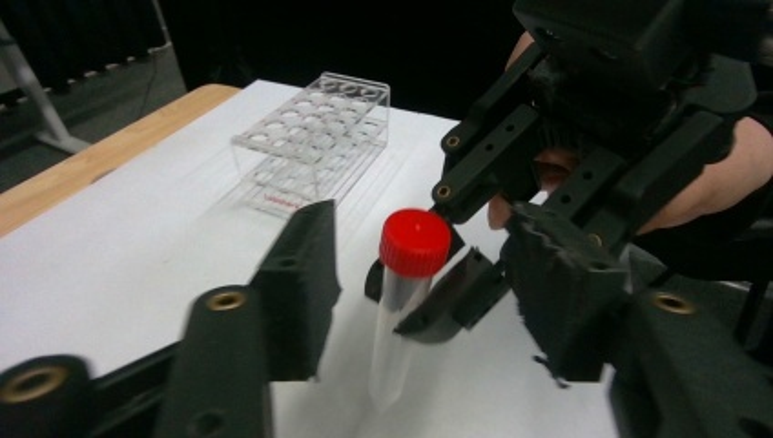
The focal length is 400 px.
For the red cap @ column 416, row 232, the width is 2 cm.
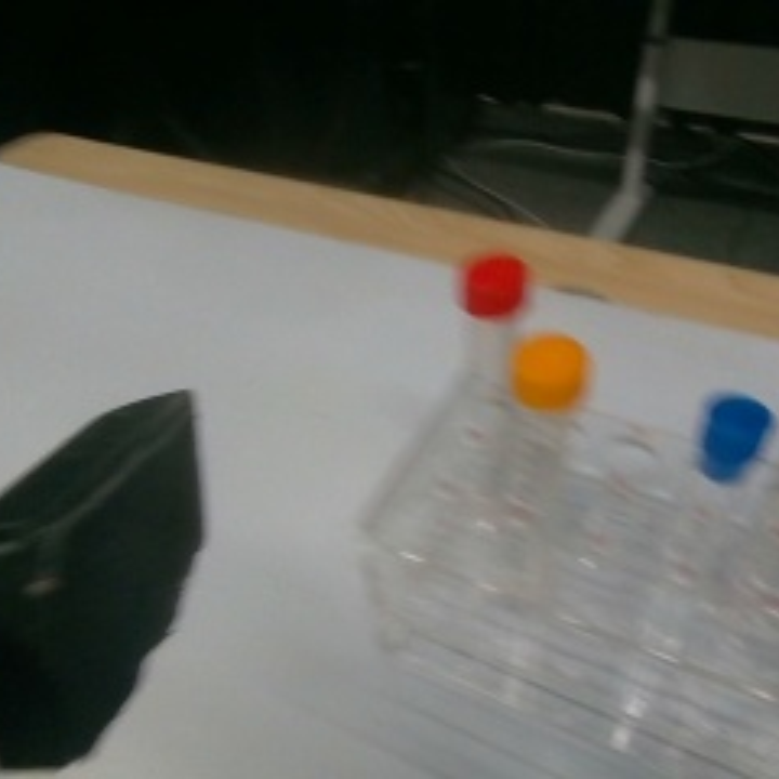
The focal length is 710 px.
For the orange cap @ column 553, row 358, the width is 2 cm.
